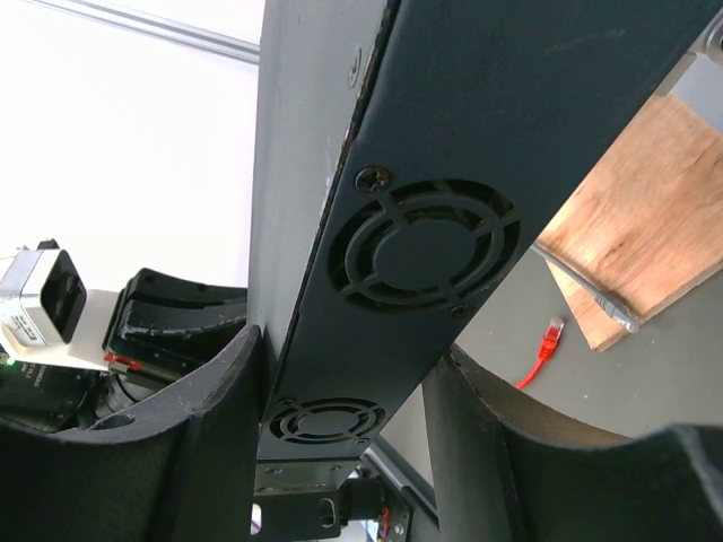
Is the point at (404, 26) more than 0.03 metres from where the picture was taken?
Yep.

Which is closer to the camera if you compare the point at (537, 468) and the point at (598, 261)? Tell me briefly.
The point at (537, 468), I think.

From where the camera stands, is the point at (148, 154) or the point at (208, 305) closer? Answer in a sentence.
The nearer one is the point at (208, 305).

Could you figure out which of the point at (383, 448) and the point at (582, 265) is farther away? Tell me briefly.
The point at (383, 448).

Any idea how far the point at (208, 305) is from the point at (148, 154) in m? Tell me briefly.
Somewhere around 0.71 metres.

